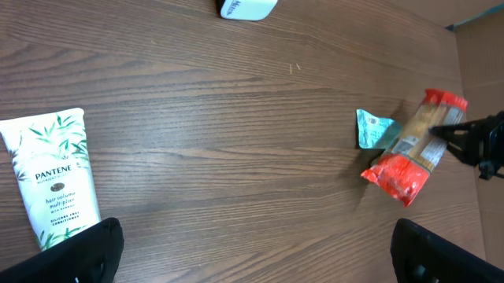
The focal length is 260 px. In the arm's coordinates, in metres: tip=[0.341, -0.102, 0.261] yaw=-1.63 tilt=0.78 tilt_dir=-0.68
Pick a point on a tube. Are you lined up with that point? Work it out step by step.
Tube: pixel (44, 137)
Going straight down, the gripper lands at: (146, 194)
Gap right in the image ≈ -0.108 m
Gap up in the image ≈ 0.062 m
Image right, in the arm's axes = (cos(yaw), sin(yaw)) = (cos(-1.63), sin(-1.63)) = (-0.059, -0.998)
Image up, in the arm's axes = (-sin(yaw), cos(yaw)) = (0.998, -0.059)
Move = gap right × image right + gap up × image up = -0.108 × (-0.059, -0.998) + 0.062 × (0.998, -0.059) = (0.068, 0.104) m
Target = tip + move = (0.341, -0.102) + (0.068, 0.104) = (0.409, 0.002) m
Length of the move = √(0.068² + 0.104²) = 0.124 m
Lined up (within 0.02 m)? 0.124 ≥ 0.02, so no
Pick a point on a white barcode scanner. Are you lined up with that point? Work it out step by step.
White barcode scanner: pixel (256, 11)
Going straight down, the gripper lands at: (146, 194)
Gap right in the image ≈ 0.139 m
Gap up in the image ≈ 0.290 m
Image right, in the arm's axes = (cos(yaw), sin(yaw)) = (cos(-1.63), sin(-1.63)) = (-0.059, -0.998)
Image up, in the arm's axes = (-sin(yaw), cos(yaw)) = (0.998, -0.059)
Move = gap right × image right + gap up × image up = 0.139 × (-0.059, -0.998) + 0.290 × (0.998, -0.059) = (0.281, -0.156) m
Target = tip + move = (0.341, -0.102) + (0.281, -0.156) = (0.622, -0.258) m
Length of the move = √(0.281² + (-0.156)²) = 0.321 m
Lined up (within 0.02 m)? 0.321 ≥ 0.02, so no
